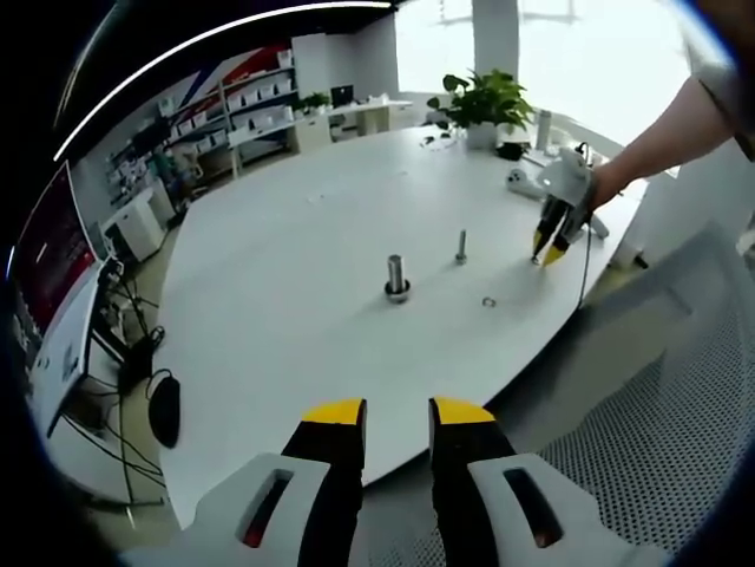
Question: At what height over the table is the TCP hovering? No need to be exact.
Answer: 0.15 meters

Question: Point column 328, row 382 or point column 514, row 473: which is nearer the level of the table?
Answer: point column 328, row 382

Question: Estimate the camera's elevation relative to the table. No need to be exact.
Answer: 0.27 meters

